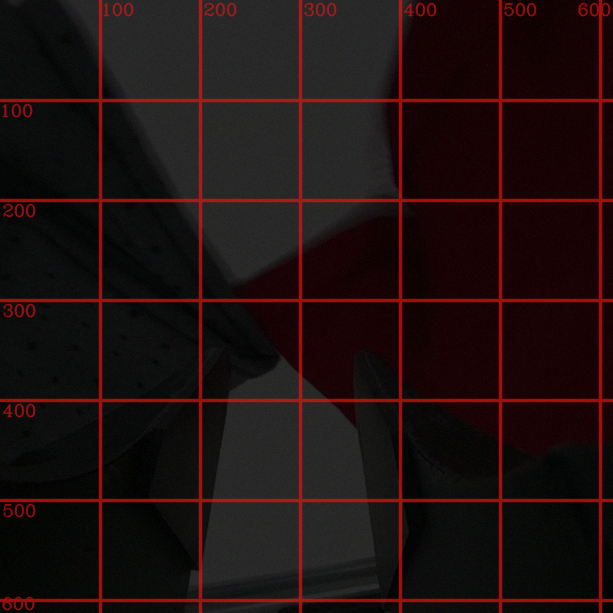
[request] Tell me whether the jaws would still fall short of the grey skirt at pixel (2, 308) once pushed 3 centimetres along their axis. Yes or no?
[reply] Yes
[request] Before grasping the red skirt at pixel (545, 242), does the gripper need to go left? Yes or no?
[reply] No
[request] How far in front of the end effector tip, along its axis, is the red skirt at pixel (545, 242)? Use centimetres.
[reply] Around 8.6 centimetres to go.
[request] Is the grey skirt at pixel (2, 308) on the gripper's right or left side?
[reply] Hmm, left.
